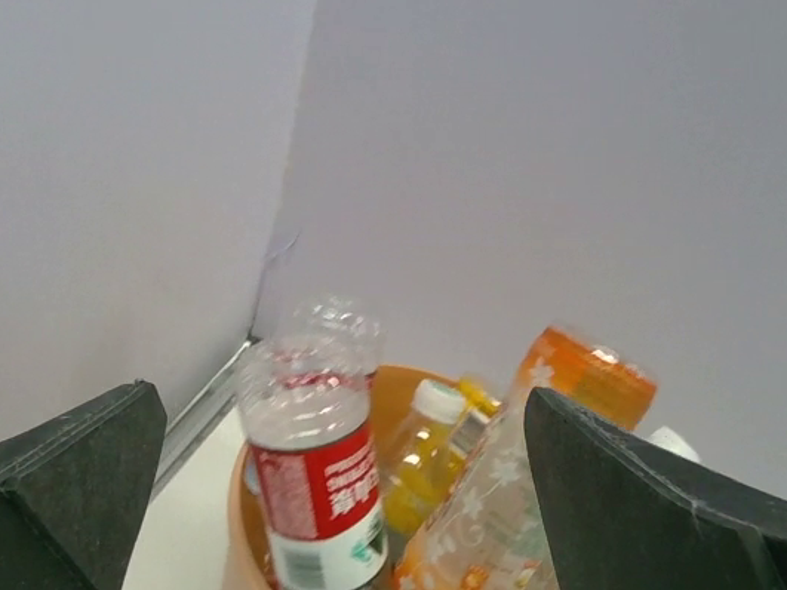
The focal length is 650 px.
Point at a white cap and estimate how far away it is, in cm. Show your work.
Pixel: (437, 399)
Edges: (415, 390), (460, 413)
Apparent span = √((460 − 415)² + (413 − 390)²) = 51 px
Real span ≈ 3.2 cm
Distance = focal length × real span / apparent span = 650 × 3.2 / 51 = 40.8 cm
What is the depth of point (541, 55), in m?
0.499
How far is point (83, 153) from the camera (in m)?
0.376
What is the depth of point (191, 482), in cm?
65.9
